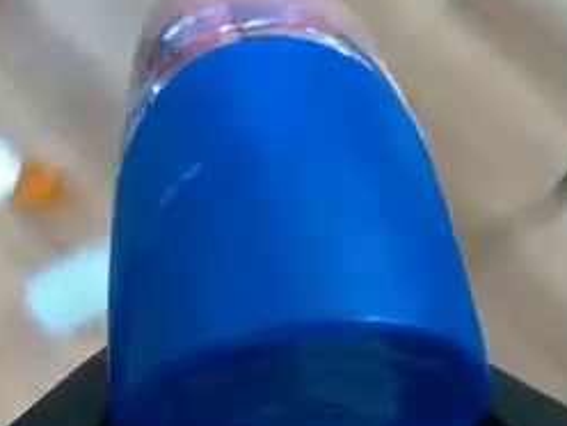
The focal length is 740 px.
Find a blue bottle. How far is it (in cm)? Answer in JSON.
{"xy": [300, 356], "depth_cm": 7.1}
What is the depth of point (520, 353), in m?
0.35
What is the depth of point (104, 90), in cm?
39.0
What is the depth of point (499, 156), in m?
0.35
